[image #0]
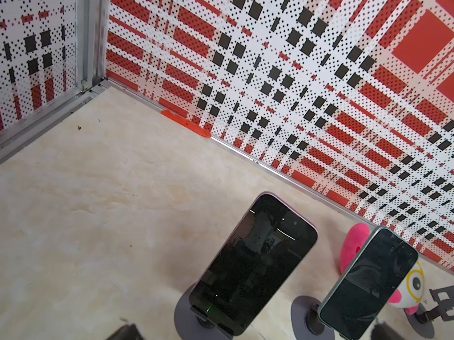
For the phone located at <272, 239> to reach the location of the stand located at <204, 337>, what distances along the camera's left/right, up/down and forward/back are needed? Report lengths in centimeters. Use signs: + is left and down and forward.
[8.0, 12.4, 6.5]
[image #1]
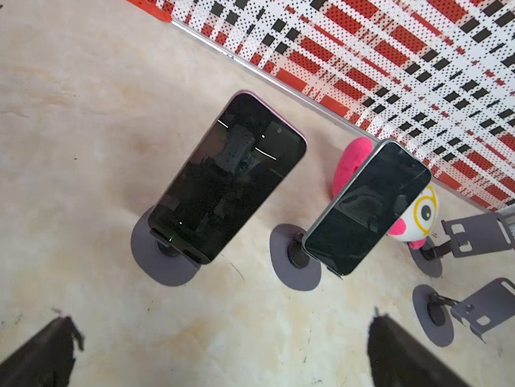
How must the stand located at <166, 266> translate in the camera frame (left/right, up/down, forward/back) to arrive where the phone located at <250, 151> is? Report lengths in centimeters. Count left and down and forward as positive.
[-8.0, -11.2, -8.4]
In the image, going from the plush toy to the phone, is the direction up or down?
up
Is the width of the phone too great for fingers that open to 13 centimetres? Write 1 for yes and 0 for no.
0
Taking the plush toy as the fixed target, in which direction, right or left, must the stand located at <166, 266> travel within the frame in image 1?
right
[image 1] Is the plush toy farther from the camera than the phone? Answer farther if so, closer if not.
farther
